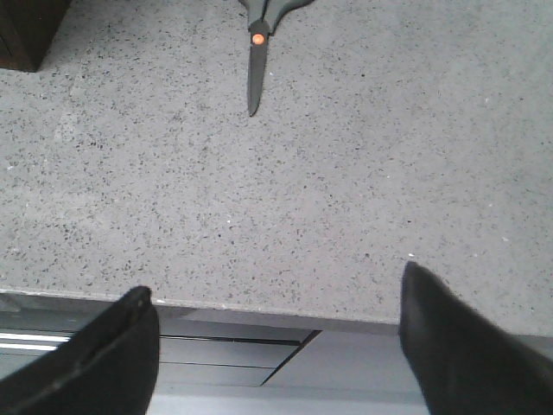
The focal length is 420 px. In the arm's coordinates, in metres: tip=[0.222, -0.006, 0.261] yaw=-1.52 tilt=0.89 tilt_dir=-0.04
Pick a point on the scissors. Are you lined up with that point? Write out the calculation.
Scissors: pixel (260, 21)
Going straight down, the gripper lands at: (256, 386)
Error right in the picture ≈ 0.002 m
Error up in the picture ≈ 0.301 m
Picture right, in the arm's axes = (cos(yaw), sin(yaw)) = (cos(-1.52), sin(-1.52)) = (0.051, -0.999)
Picture up, in the arm's axes = (-sin(yaw), cos(yaw)) = (0.999, 0.051)
Move = error right · picture right + error up · picture up = 0.002 · (0.051, -0.999) + 0.301 · (0.999, 0.051) = (0.301, 0.013) m
New position = tip + move = (0.222, -0.006) + (0.301, 0.013) = (0.523, 0.007) m
Distance to move = √(0.301² + 0.013²) = 0.301 m
Lined up (within 0.02 m)? 0.301 ≥ 0.02, so no
